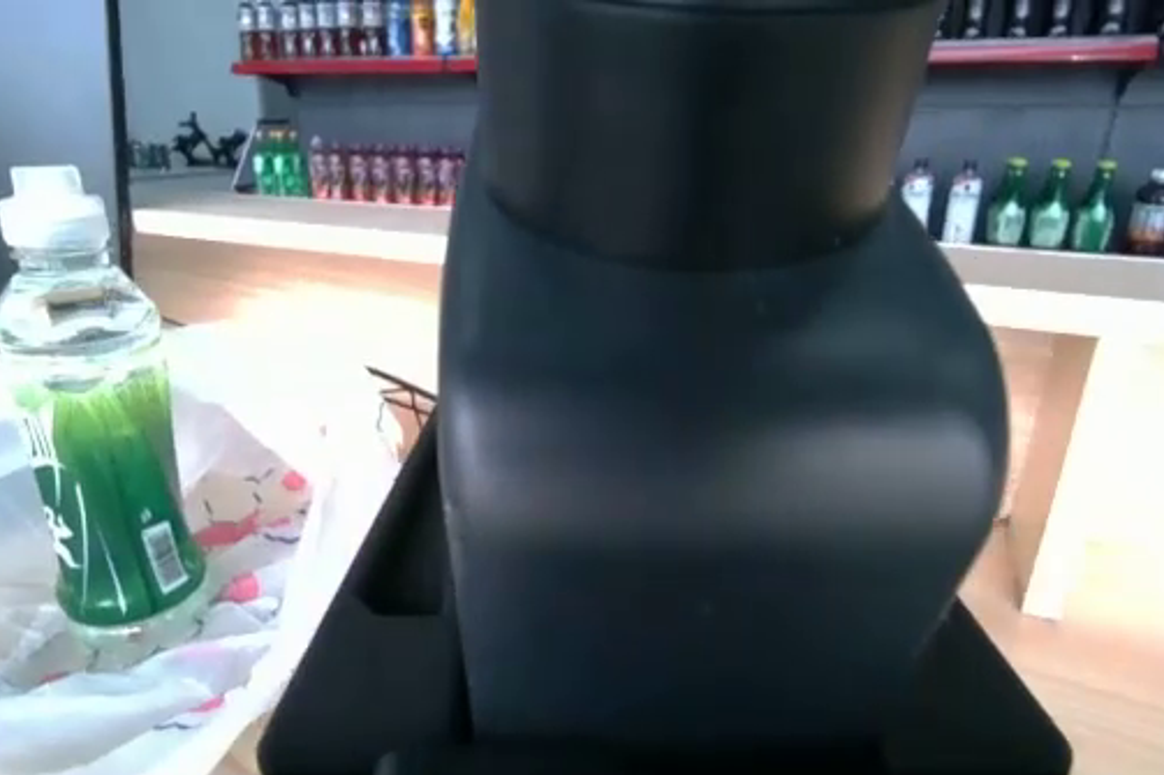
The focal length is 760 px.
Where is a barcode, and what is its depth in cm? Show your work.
Pixel: (163, 554)
Edge pixels: (154, 526), (175, 589)
Apparent size = √((175 − 154)² + (589 − 526)²) = 66 px
Physical size ≈ 3.5 cm
Distance from the camera = focal length × physical size ÷ apparent size = 760 × 3.5 ÷ 66 = 40.3 cm
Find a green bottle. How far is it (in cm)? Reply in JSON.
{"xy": [1093, 211], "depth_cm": 154.1}
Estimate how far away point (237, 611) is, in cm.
40.5
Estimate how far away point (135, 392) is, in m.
0.357
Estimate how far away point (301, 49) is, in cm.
207.0
